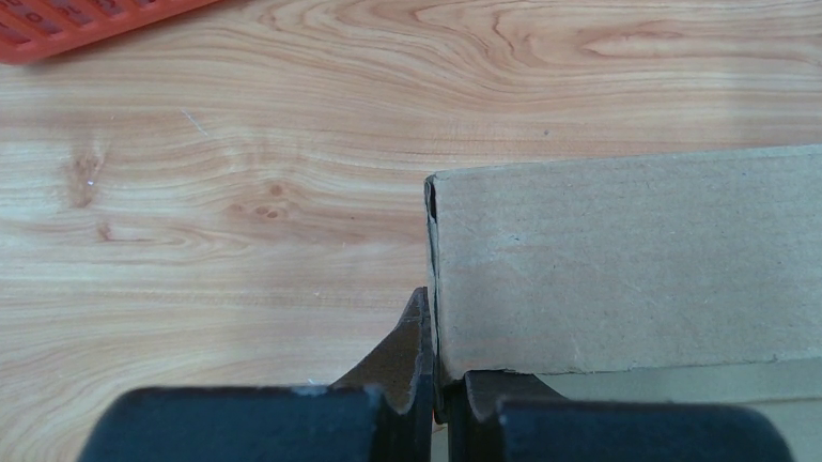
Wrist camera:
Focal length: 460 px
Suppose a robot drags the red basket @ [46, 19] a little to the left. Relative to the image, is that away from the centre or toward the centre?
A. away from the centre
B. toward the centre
A. away from the centre

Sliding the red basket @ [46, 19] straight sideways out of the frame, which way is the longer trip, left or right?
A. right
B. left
A. right

